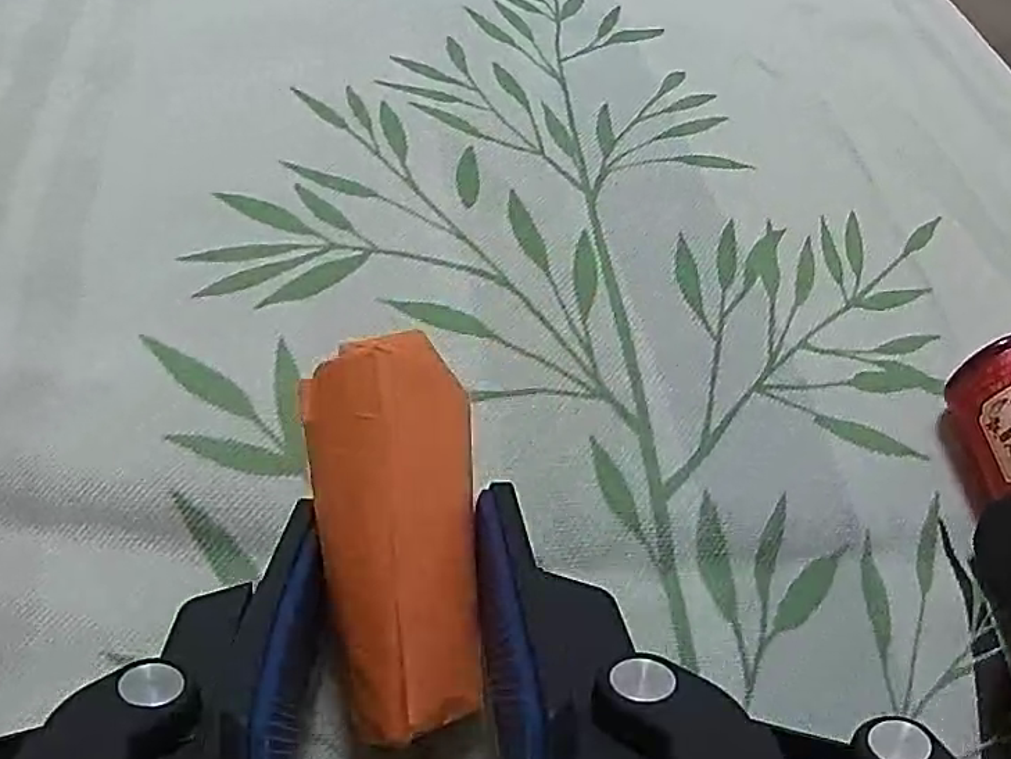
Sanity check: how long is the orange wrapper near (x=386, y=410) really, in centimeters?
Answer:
4.9 cm
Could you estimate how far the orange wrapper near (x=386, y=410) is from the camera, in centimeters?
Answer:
10.2 cm
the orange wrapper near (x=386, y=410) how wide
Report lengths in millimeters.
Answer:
19 mm
